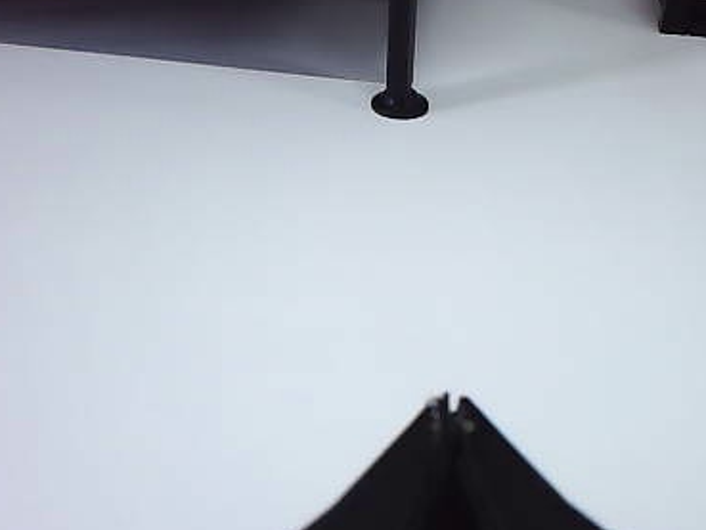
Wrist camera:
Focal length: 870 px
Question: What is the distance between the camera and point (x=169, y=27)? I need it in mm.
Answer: 510 mm

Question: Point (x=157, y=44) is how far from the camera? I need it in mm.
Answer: 489 mm

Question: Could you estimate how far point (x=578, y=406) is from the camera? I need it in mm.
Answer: 271 mm

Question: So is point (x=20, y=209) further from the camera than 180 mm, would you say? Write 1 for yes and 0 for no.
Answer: 1

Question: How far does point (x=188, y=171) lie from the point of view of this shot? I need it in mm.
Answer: 384 mm

